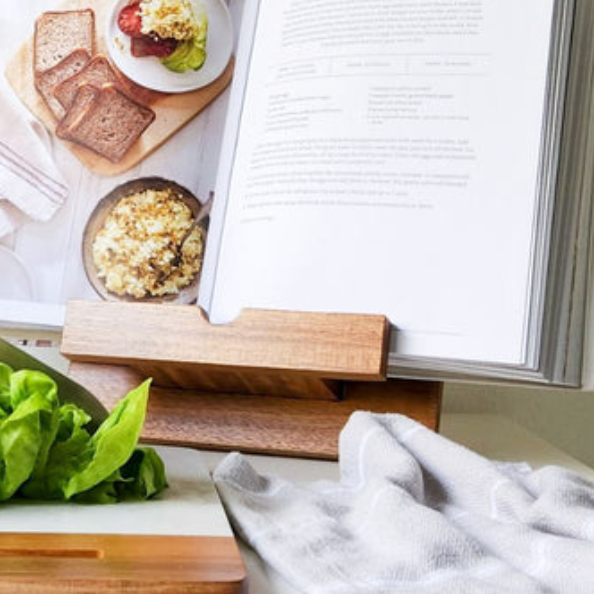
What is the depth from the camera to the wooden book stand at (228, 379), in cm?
90.4
